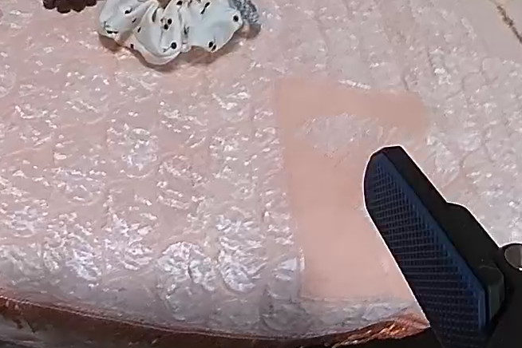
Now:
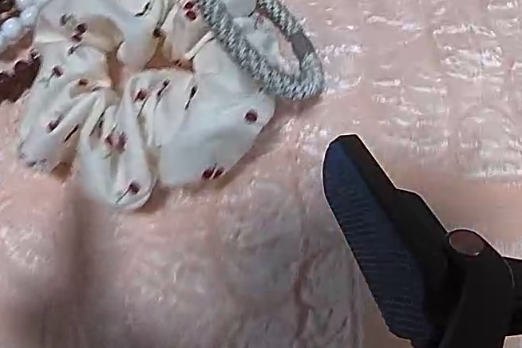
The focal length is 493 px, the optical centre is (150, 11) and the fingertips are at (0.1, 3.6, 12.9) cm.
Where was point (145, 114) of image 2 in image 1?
[181, 12]
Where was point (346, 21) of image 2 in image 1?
[273, 3]
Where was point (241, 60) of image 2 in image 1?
out of view
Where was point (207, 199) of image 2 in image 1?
[200, 69]
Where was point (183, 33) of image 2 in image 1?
out of view
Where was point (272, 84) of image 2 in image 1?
[244, 8]
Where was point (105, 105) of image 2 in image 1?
[157, 7]
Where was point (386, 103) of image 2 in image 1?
[292, 42]
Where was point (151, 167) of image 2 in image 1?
[184, 36]
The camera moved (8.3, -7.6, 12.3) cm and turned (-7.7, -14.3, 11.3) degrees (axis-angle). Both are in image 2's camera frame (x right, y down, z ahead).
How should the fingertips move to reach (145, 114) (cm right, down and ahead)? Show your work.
Match in image 1: (181, 12)
Lens distortion: small
Without the rotation = (181, 12) rotated by (7.7, 14.3, -11.3) degrees = (302, -75)
Shift in y = -75 - 114 = -189 px
Pixels from centre = -75 - 11 = -86 px
Depth = (focal length * move down - pixels from centre * move ahead) / shift = (493 * (-7.6) - (-86) * 12.3) / (-189) = (-3746.8 - (-1057.8)) / (-189) = -2689 / (-189) = 14.2 cm
Right of the camera = (x - centre x) * depth / focal length = (145 - 150) * 14.2 / 493 = -0.1 cm
Down from the camera = (y - centre y) * depth / focal length = (114 - 11) * 14.2 / 493 = 3.0 cm
From the fingertips = (right, down, depth) - fingertips = (-0.1, 3.0, 14.2) - (0.1, 3.6, 12.9) = (-0.2, -0.6, 1.3) cm
Between the fingers? maybe
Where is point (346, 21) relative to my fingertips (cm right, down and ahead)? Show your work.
Match in image 1: (273, 3)
Lens distortion: large, but it mostly cancels out here
Without the rotation = (273, 3) rotated by (7.7, 14.3, -11.3) degrees = (406, -108)
Shift in y = -108 - 21 = -129 px
Pixels from centre = -108 - 11 = -119 px
Depth = (focal length * move down - pixels from centre * move ahead) / shift = (493 * (-7.6) - (-119) * 12.3) / (-129) = (-3746.8 - (-1463.7)) / (-129) = -2283.1 / (-129) = 17.7 cm
Right of the camera: about 7.5 cm
Down from the camera: about 0.4 cm
From the fingertips = (right, down, depth) - fingertips = (7.5, 0.4, 17.7) - (0.1, 3.6, 12.9) = (7.4, -3.2, 4.8) cm
Between the fingers? no
